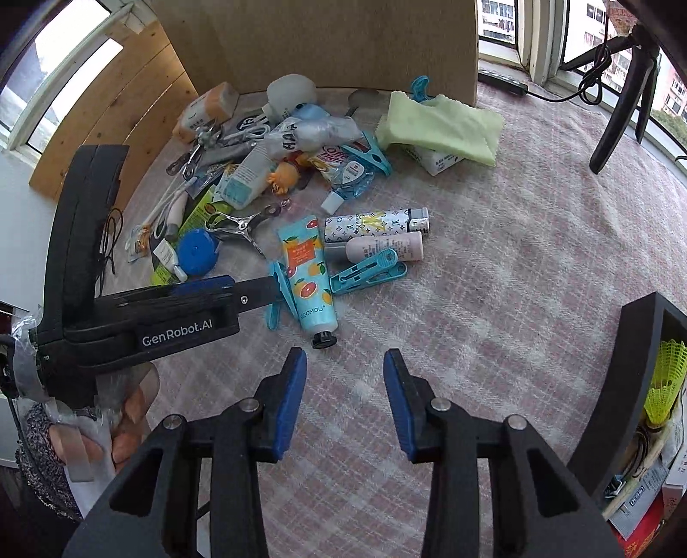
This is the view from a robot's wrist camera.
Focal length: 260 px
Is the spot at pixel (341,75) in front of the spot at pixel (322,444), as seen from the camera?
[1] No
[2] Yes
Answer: [1] No
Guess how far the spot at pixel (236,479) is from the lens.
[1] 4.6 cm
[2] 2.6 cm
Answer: [1] 4.6 cm
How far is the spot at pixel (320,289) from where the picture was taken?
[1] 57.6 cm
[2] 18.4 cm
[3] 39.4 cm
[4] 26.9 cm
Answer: [2] 18.4 cm
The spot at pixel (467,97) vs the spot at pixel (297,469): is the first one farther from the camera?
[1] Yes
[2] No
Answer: [1] Yes
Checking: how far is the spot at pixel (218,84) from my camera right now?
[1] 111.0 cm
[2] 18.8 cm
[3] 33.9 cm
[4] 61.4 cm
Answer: [3] 33.9 cm
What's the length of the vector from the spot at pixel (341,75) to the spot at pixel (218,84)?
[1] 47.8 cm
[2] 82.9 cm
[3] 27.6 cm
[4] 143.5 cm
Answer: [3] 27.6 cm
